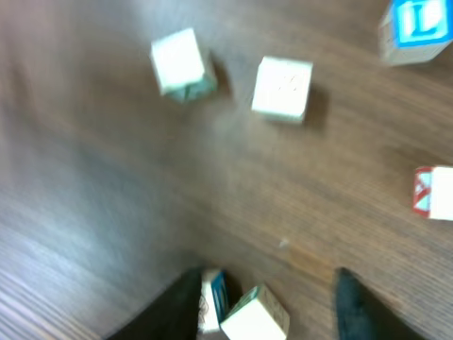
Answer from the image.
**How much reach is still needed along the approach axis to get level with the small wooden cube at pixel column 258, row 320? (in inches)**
2.2

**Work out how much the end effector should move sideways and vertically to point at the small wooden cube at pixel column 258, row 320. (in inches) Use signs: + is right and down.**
[-0.3, +3.4]

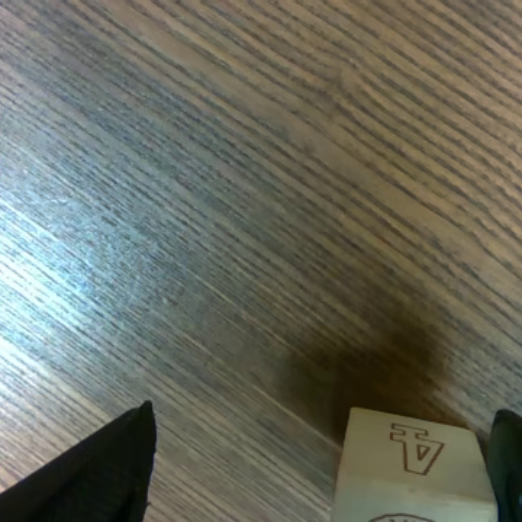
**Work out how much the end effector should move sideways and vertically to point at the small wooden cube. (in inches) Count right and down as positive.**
[+0.7, +0.2]

